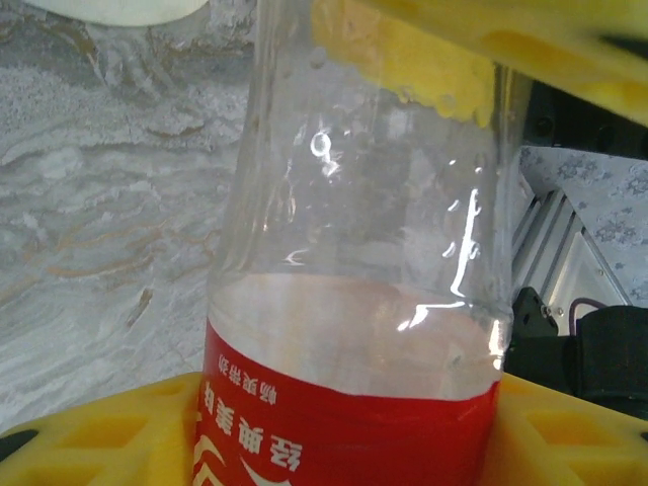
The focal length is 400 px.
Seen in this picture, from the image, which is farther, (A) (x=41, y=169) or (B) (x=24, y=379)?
(A) (x=41, y=169)

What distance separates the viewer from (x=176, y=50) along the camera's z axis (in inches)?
11.09

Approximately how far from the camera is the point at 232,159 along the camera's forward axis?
285 mm

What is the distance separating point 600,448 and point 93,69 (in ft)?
0.981

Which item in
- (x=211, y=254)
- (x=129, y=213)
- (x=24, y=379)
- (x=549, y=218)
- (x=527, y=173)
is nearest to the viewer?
(x=24, y=379)

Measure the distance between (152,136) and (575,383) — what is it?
0.374 metres

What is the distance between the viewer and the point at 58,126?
226mm

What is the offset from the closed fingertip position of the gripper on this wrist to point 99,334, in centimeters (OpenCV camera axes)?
(-12.4, 1.4, 11.8)

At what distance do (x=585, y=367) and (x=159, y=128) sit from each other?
365 mm

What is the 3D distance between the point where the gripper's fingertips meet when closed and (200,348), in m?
0.168

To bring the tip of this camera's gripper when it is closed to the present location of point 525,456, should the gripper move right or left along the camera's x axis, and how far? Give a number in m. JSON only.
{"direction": "right", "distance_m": 0.029}

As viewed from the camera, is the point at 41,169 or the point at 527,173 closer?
the point at 41,169

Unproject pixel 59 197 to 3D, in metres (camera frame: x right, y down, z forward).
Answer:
(-0.149, -0.025, 0.217)

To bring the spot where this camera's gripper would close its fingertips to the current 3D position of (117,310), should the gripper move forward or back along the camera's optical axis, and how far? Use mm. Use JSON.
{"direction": "forward", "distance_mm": 127}

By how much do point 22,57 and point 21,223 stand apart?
99 mm

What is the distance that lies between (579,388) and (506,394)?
0.308 metres

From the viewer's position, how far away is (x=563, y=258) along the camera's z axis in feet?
1.759

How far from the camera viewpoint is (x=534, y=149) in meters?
0.580

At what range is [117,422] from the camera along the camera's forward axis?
70 millimetres

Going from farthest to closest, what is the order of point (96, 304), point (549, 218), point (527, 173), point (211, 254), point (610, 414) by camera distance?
point (527, 173) → point (549, 218) → point (211, 254) → point (96, 304) → point (610, 414)

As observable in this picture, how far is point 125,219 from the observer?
234 mm

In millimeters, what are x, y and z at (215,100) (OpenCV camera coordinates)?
(-83, -104, 289)

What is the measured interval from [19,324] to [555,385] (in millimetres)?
382

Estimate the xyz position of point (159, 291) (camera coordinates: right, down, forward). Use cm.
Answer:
(-10.0, 2.8, 23.4)

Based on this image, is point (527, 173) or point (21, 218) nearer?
point (21, 218)

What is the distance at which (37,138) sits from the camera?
218 millimetres

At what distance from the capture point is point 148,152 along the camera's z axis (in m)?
0.252
